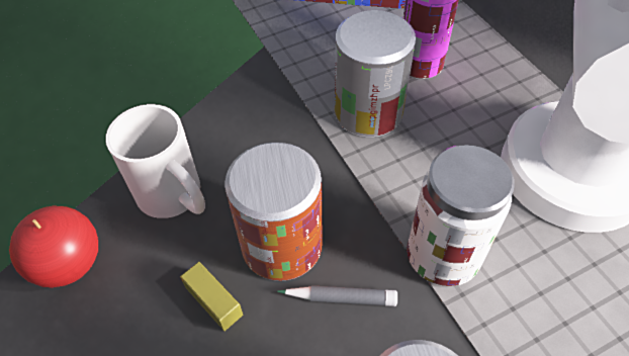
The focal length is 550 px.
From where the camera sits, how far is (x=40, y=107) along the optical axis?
1.790 metres

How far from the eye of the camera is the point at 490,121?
0.590 meters

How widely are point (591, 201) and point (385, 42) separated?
0.229 meters

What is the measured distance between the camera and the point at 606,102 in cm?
39.8

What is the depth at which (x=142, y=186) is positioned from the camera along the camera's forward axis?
487 millimetres

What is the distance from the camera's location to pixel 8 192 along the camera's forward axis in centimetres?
159.4

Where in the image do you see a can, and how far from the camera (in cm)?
(372, 72), 50.1 cm

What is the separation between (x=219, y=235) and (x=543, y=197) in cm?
29.6

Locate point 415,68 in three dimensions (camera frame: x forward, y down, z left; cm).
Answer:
(61.3, -12.2, -11.1)

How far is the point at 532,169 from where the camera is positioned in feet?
1.671

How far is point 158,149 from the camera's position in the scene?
54.1 cm

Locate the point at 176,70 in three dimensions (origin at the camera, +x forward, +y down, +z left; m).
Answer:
(1.880, -0.370, 0.475)

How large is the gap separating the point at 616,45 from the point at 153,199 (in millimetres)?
388

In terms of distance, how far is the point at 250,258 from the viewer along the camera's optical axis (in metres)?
0.470

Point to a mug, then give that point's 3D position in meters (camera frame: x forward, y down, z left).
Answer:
(158, 171), at (0.473, -0.006, 0.135)

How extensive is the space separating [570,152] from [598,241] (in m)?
0.090
